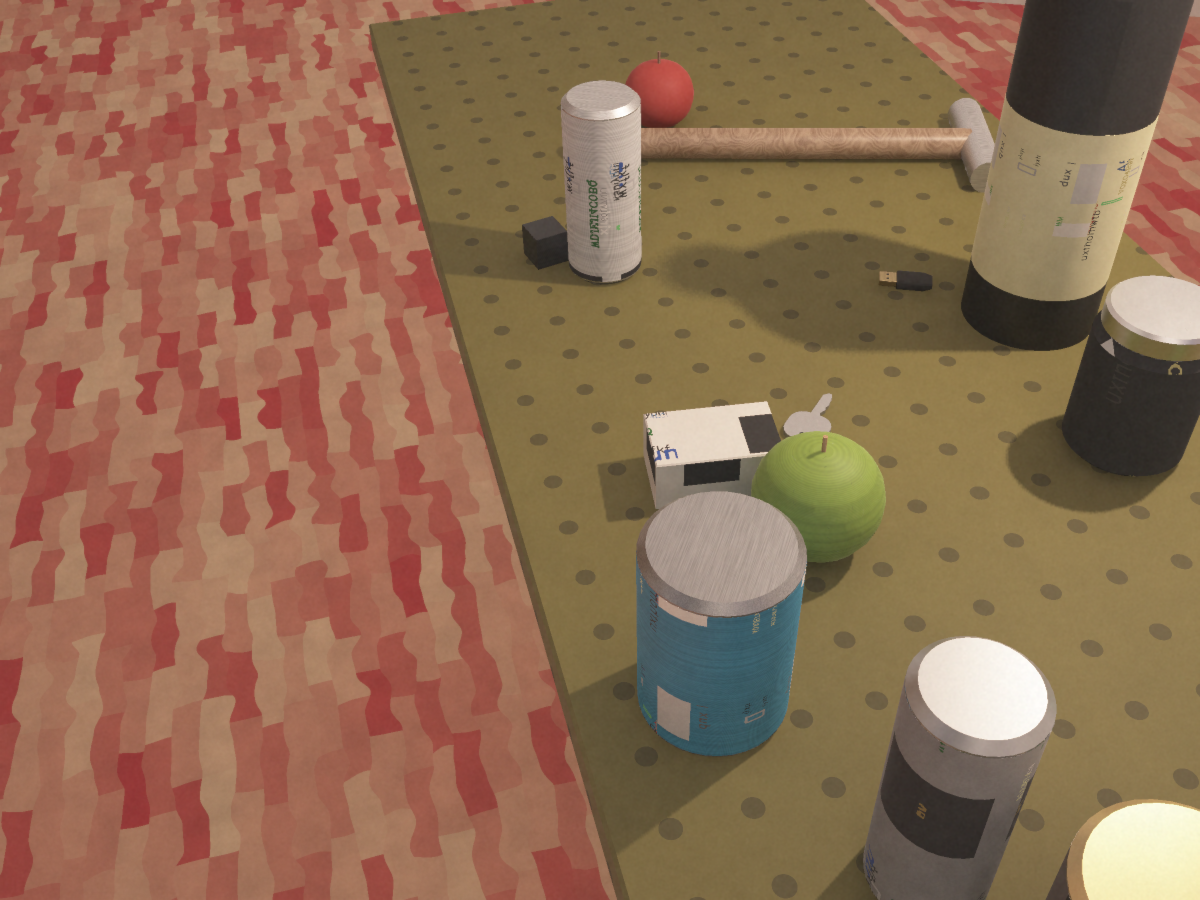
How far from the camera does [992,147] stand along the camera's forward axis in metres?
0.94

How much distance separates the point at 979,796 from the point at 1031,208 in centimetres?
42.4

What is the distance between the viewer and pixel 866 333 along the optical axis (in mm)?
807

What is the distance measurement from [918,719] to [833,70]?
0.83m

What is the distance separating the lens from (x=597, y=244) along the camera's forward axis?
0.83 m

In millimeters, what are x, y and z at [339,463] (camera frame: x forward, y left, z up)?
(1947, 426, -22)

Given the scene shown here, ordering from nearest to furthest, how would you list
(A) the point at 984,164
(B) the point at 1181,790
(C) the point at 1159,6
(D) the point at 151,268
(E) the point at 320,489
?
(B) the point at 1181,790, (C) the point at 1159,6, (A) the point at 984,164, (E) the point at 320,489, (D) the point at 151,268

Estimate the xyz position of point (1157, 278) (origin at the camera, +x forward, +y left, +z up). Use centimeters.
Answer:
(67.1, -31.4, 9.7)

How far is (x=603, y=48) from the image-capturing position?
115.9cm

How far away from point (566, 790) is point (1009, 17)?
259.7 centimetres

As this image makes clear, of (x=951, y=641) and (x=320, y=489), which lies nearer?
(x=951, y=641)

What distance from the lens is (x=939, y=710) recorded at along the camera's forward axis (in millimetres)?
420

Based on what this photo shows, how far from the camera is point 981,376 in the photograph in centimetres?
76.9

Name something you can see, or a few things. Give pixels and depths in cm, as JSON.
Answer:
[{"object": "box", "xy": [706, 449], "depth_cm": 67.3}, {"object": "cube", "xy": [545, 242], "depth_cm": 86.2}]

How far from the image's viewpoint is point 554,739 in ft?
5.06

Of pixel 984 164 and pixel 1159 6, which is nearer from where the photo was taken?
pixel 1159 6

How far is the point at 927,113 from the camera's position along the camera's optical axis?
1041mm

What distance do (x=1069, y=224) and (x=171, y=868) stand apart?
1.24 m
